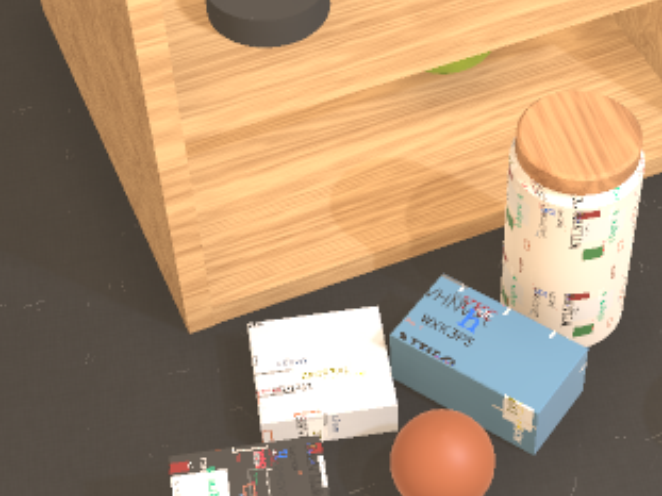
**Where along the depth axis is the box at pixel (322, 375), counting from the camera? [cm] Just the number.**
89.1

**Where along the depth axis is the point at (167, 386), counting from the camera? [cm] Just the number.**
92.5

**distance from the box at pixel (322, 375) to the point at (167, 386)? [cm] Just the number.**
9.7

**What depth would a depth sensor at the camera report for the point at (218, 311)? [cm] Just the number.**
94.6

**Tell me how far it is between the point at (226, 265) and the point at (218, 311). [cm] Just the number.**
3.2

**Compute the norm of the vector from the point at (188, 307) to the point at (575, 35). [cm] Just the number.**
34.6

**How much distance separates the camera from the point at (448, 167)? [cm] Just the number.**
100.8

